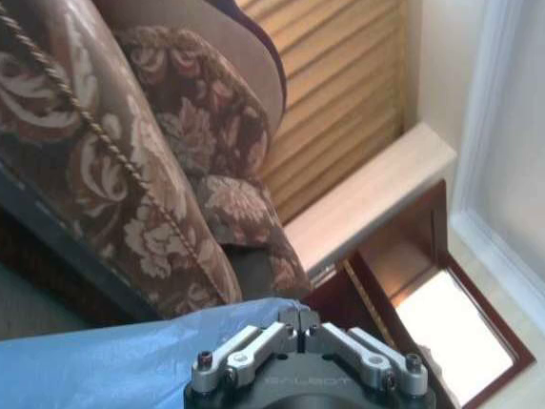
Relative to the camera, pixel (474, 196) sits at a depth of 309 cm.
Relative to the camera, pixel (329, 212) sits at a depth of 301 cm.
Relative to the camera, pixel (98, 282) sits at a depth of 89 cm.
Relative to the camera, pixel (441, 247) sits at a depth of 296 cm.
Relative to the camera, pixel (286, 137) sits at a depth of 307 cm.
Relative to the camera, pixel (205, 54) sits at a depth of 134 cm.
Pixel (174, 276) appears at a camera distance of 89 cm.
The vector from pixel (286, 137) to pixel (441, 247) has a length of 172 cm.
